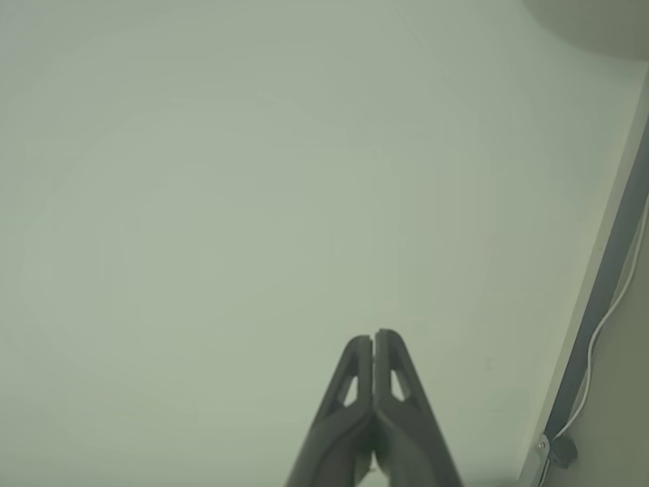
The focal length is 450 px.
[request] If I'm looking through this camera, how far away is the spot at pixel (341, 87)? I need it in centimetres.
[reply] 66.4 centimetres
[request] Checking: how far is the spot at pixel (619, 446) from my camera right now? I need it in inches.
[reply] 28.0 inches
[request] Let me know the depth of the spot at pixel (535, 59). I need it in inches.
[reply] 25.5 inches
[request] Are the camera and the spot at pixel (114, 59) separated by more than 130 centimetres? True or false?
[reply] false
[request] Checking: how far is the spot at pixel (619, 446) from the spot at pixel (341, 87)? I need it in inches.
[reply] 30.4 inches
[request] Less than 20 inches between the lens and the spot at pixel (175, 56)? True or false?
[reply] false
